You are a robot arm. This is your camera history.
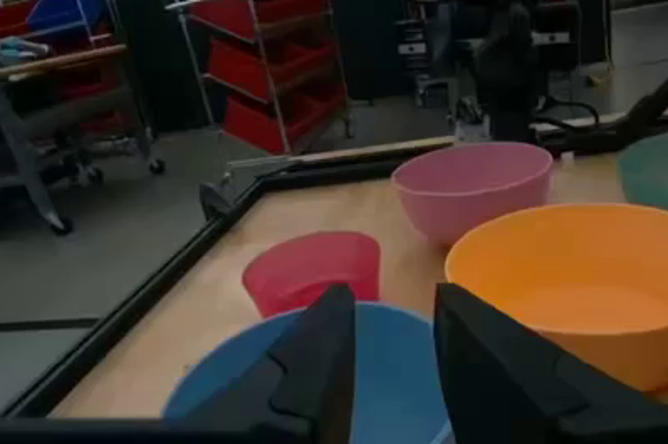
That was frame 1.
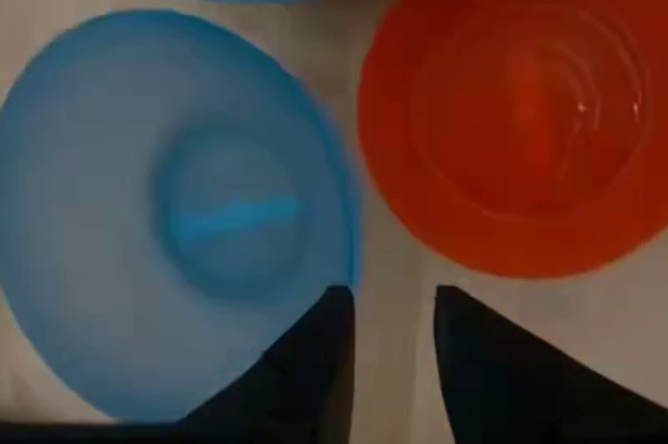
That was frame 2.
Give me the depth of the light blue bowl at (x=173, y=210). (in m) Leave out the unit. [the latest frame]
0.286

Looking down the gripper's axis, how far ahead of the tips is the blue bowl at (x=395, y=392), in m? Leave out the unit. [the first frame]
0.177

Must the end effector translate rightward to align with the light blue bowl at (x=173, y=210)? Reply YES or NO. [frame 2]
NO

